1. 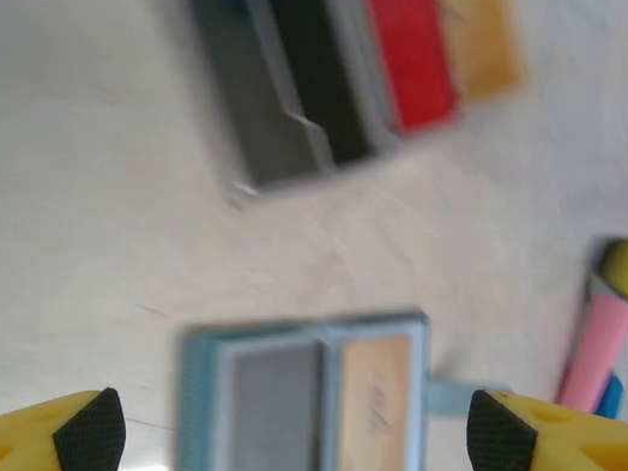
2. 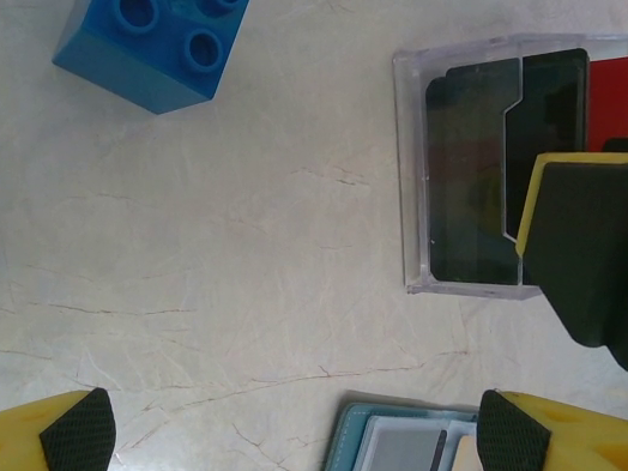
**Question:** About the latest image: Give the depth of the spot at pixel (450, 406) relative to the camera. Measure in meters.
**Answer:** 0.253 m.

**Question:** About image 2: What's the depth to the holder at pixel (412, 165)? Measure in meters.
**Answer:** 0.215 m.

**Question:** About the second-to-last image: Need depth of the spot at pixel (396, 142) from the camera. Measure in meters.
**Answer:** 0.185 m.

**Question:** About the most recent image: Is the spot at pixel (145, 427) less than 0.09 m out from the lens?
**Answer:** No.

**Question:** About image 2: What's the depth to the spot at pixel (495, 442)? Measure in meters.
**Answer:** 0.087 m.

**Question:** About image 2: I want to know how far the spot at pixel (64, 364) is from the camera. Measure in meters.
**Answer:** 0.132 m.

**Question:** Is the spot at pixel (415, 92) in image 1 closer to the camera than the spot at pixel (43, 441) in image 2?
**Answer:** No.

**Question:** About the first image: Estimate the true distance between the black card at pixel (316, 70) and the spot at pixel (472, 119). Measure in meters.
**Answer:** 0.191 m.

